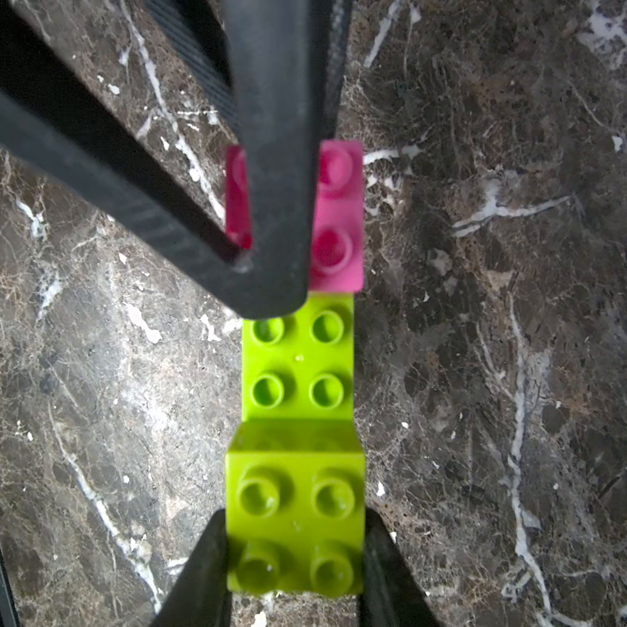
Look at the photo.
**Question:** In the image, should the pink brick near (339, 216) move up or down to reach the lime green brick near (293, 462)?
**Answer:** Down

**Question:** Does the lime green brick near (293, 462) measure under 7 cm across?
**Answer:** Yep

